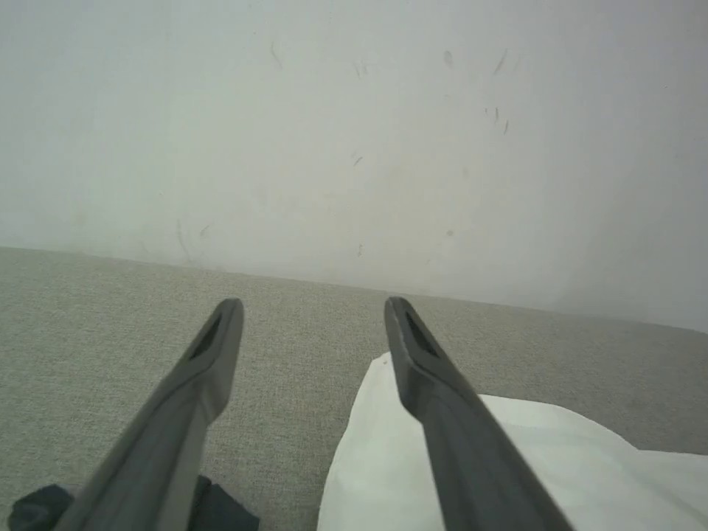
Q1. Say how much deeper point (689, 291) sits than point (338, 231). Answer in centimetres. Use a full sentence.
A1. Taking point (338, 231) as the reference, point (689, 291) is farther away by 10.3 centimeters.

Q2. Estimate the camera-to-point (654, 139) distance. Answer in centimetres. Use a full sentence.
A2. Point (654, 139) lies at roughly 50.2 centimeters from the camera.

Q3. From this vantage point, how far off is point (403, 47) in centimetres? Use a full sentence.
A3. Point (403, 47) sits 42.5 centimeters from the camera.

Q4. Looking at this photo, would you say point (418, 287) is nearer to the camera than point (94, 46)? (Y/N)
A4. N.

